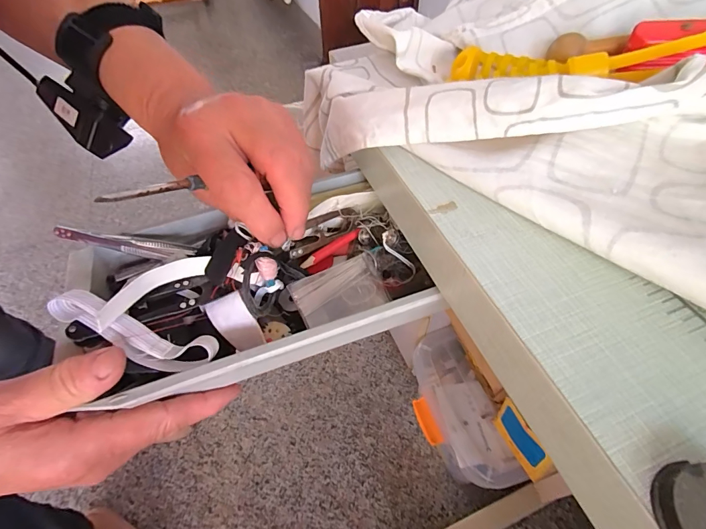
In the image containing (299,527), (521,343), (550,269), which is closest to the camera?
(521,343)

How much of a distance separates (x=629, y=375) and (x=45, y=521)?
0.803 m

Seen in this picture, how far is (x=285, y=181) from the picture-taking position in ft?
0.686

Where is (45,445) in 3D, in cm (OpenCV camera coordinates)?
(-14.6, 8.6, 17.8)

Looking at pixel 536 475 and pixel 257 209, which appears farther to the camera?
pixel 536 475

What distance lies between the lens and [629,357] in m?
0.149

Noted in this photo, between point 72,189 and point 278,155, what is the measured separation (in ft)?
4.732

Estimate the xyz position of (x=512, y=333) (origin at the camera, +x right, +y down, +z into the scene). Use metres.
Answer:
(0.067, 0.029, 0.158)

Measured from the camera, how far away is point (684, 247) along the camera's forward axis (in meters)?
0.148

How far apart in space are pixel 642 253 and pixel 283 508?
0.804 m

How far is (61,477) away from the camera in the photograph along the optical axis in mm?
180

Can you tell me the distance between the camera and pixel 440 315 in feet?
2.309

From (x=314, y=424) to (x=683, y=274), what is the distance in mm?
803

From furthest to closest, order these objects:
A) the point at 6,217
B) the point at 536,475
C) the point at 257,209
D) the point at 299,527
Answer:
the point at 6,217, the point at 299,527, the point at 536,475, the point at 257,209

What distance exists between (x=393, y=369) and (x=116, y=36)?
81.2 cm

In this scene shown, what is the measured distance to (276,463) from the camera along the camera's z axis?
787 millimetres

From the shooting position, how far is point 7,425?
17.7 cm

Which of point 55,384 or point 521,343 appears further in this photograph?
point 55,384

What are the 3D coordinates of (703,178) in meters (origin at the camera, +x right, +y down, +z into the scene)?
(0.157, -0.039, 0.168)

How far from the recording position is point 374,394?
0.871m

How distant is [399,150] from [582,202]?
10.7cm

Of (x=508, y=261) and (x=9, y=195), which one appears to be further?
(x=9, y=195)

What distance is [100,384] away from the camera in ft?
0.619
